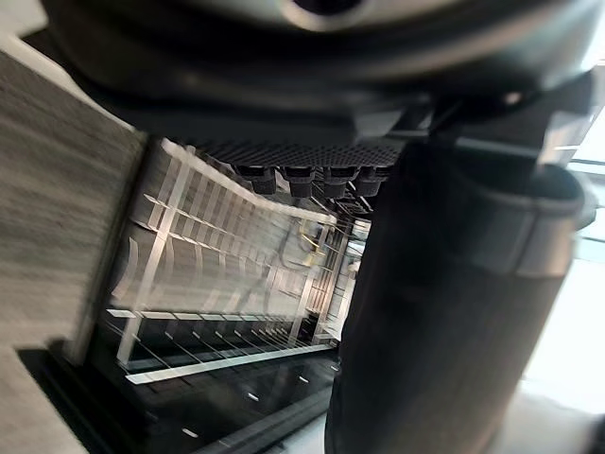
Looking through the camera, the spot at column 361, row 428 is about 2.6 inches away.
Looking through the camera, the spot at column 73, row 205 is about 21.6 inches away.
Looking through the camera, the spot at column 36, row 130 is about 18.8 inches away.
